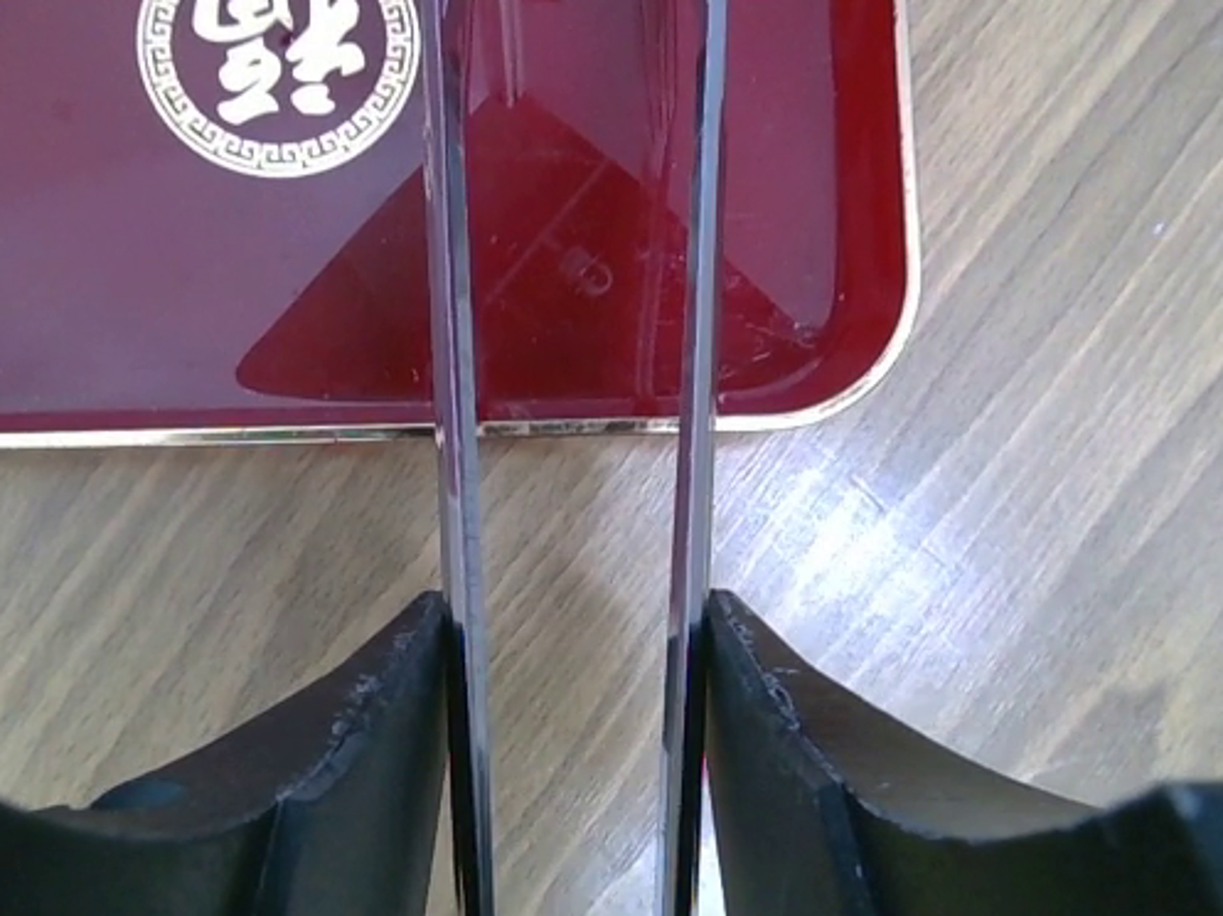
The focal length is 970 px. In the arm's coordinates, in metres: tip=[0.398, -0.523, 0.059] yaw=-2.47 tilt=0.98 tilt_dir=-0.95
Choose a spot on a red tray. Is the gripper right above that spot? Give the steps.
Red tray: pixel (104, 212)
Going straight down, the gripper lands at: (558, 609)
Offset right in the image: about -0.089 m
Offset up in the image: about 0.079 m
Image right, in the arm's axes = (cos(yaw), sin(yaw)) = (cos(-2.47), sin(-2.47)) = (-0.783, -0.622)
Image up, in the arm's axes = (-sin(yaw), cos(yaw)) = (0.622, -0.783)
Move = offset right * image right + offset up * image up = -0.089 * (-0.783, -0.622) + 0.079 * (0.622, -0.783) = (0.119, -0.006) m
New position = tip + move = (0.398, -0.523) + (0.119, -0.006) = (0.517, -0.529) m
Distance to move = sqrt(0.119^2 + (-0.006)^2) = 0.119 m
Lined up (within 0.02 m)? 0.119 >= 0.02, so no
